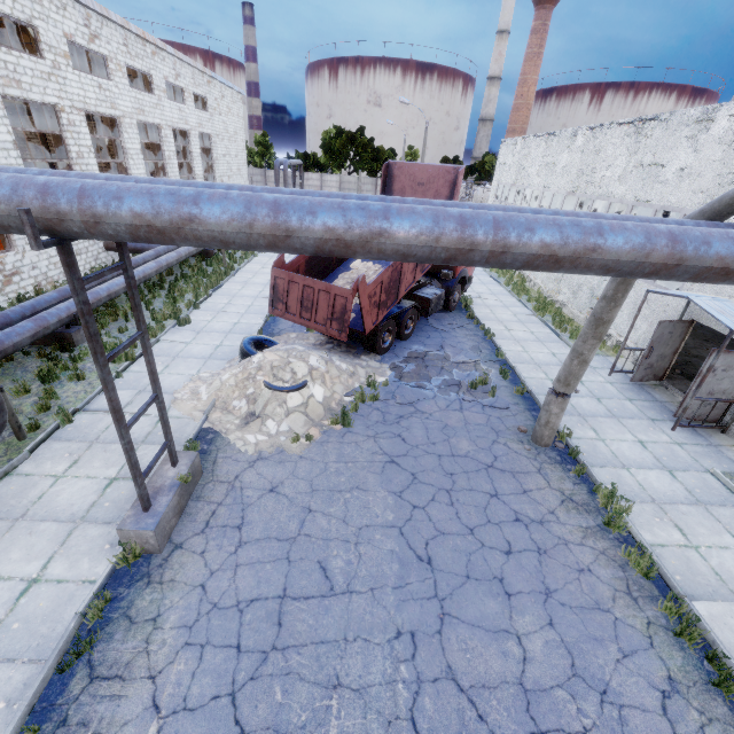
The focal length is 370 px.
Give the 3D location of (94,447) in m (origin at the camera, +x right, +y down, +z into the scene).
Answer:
(-5.84, 1.73, 7.86)

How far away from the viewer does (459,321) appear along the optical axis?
1597 cm

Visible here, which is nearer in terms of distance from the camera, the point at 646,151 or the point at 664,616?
the point at 664,616

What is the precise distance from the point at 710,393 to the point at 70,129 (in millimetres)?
25997

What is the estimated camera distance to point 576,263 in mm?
3871

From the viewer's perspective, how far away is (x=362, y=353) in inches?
492

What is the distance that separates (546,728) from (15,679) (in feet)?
21.1

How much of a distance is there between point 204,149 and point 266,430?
110 feet

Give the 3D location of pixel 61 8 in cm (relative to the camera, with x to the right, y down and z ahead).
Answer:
(-1293, -1516, 1552)

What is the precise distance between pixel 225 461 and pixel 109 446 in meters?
2.57

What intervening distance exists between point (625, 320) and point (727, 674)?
12086 mm

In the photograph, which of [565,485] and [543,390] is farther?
[543,390]

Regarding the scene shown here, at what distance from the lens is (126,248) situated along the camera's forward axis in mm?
4961

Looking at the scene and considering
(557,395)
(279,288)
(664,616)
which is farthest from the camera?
(279,288)

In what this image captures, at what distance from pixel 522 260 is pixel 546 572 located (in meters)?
5.26

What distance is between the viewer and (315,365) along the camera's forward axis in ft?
33.0

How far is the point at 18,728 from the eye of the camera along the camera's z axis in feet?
13.2

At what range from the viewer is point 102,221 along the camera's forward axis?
361 cm

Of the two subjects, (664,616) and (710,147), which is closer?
(664,616)

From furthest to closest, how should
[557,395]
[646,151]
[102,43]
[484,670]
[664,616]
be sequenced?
[102,43], [646,151], [557,395], [664,616], [484,670]

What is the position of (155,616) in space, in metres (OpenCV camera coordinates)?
(-2.96, 3.49, 5.13)

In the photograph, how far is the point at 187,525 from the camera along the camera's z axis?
6.40 metres

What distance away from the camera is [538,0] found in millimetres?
72312
